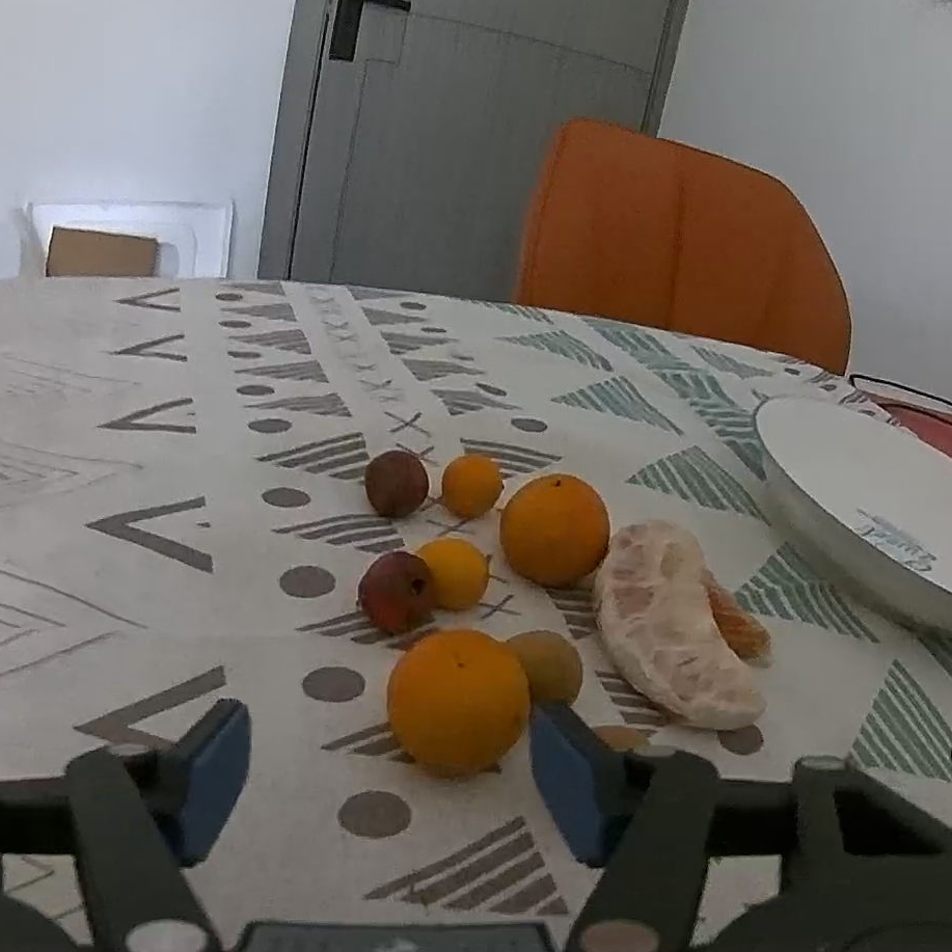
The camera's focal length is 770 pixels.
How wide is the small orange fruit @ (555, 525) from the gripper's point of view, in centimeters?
4.0 centimeters

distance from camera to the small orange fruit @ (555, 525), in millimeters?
267 millimeters

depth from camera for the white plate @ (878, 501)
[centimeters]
38.4 centimeters

